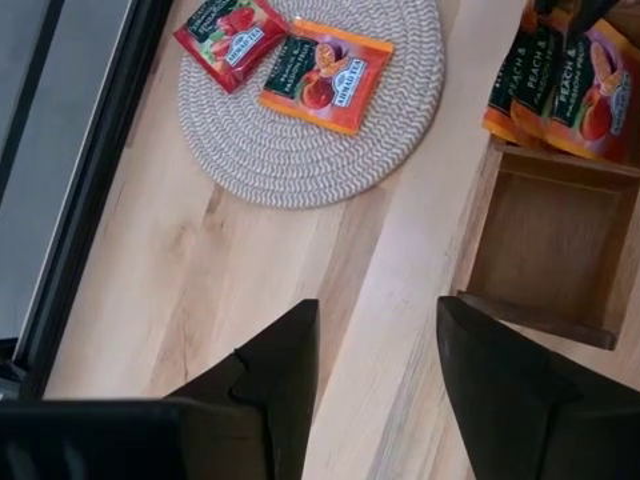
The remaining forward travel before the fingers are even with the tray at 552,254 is 5 inches.
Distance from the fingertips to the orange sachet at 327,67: 9 inches.
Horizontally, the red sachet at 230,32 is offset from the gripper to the left.
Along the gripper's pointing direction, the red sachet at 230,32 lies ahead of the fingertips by 10 inches.
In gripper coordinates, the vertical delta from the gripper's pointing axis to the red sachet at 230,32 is 4 inches up.
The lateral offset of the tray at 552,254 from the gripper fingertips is 4 inches right.
